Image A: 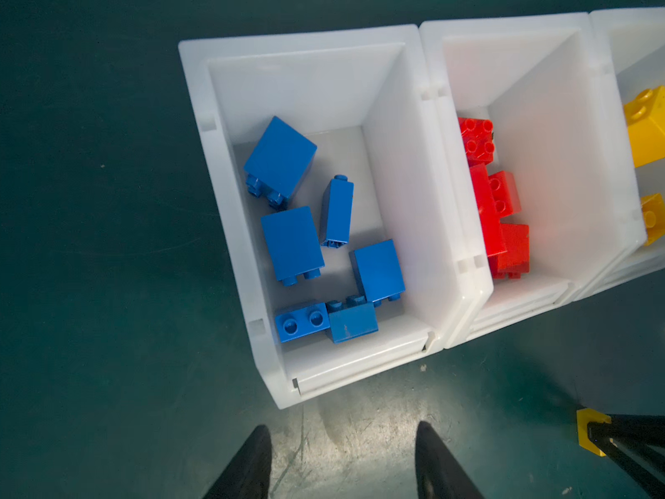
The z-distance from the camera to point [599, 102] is 18 centimeters.
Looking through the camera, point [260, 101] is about 17 centimeters away.
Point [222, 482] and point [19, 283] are 20 centimeters apart.
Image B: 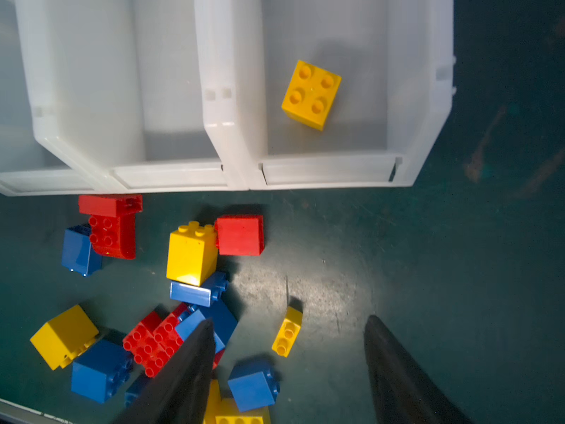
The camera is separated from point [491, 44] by 17 centimeters.
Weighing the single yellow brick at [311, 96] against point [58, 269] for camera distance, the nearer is the single yellow brick at [311, 96].
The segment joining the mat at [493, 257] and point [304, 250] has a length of 15 centimeters.
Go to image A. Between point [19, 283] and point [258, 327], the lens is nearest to point [258, 327].
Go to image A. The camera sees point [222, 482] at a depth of 7 centimeters.
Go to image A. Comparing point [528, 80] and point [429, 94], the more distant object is point [528, 80].
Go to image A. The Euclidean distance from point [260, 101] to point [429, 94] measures 9 centimeters.
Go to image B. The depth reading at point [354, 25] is 18 centimeters.
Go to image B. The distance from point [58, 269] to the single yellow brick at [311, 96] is 32 centimeters.
